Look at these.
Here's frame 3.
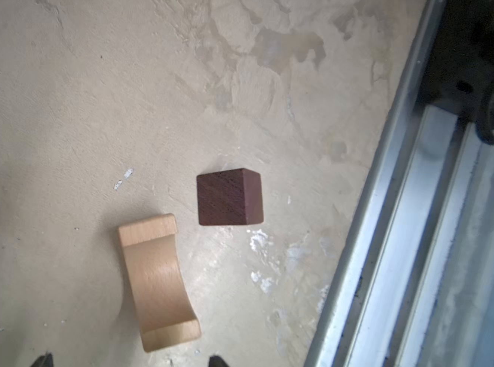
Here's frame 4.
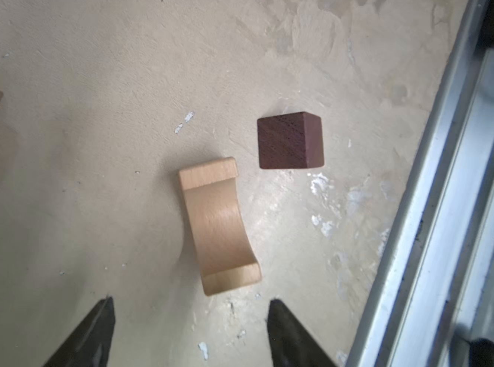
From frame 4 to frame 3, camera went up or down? Up.
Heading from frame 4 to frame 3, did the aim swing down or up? Up.
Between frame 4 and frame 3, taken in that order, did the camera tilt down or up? Up.
